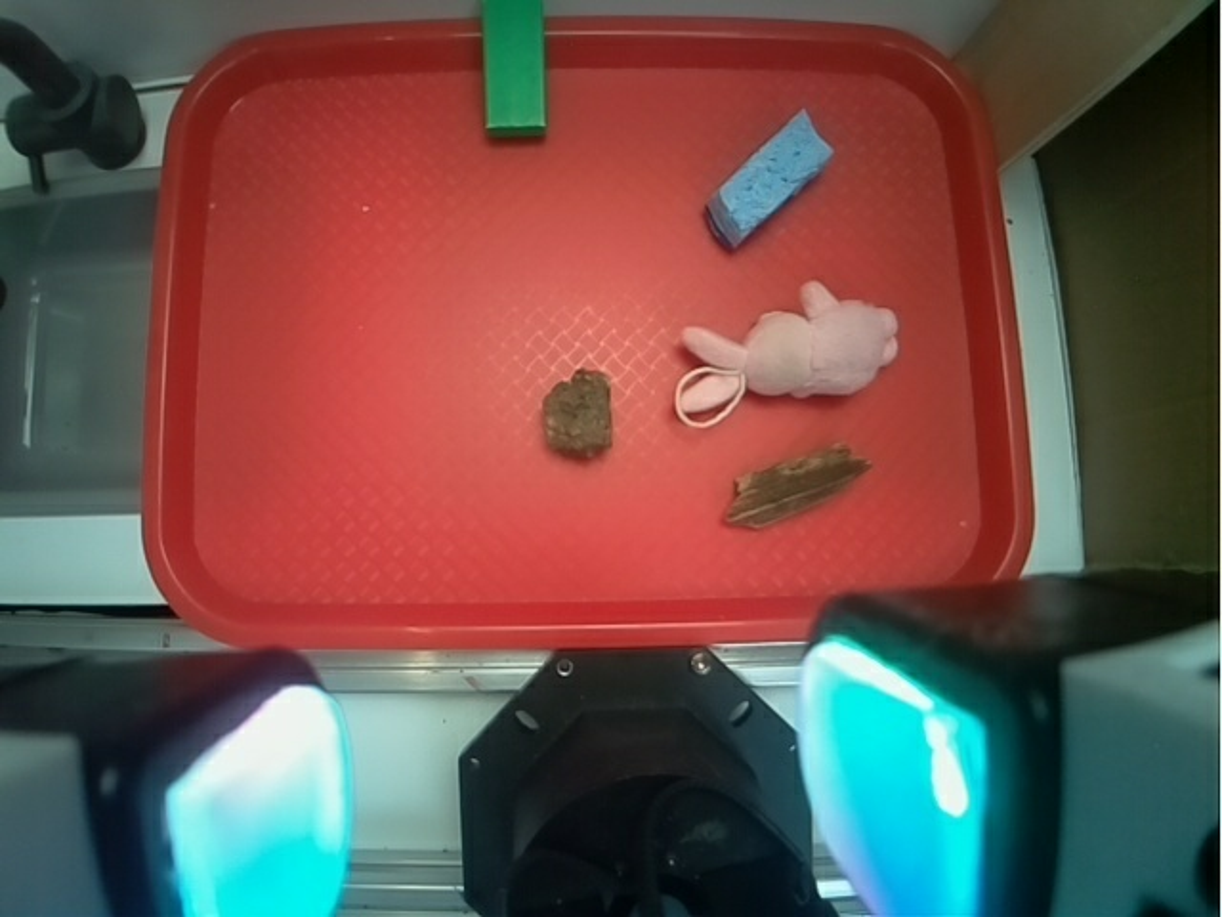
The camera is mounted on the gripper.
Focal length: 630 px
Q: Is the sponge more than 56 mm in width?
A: No.
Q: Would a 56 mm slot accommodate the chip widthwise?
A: Yes.
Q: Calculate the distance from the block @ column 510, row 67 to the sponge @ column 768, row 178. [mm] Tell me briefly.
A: About 131 mm.
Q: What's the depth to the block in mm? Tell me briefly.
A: Estimated at 286 mm.
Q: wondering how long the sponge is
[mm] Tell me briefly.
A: Maybe 67 mm.
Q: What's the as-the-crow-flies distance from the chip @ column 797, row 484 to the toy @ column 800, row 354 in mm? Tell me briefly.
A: About 58 mm apart.
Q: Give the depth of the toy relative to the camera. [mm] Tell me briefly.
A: I'd estimate 260 mm.
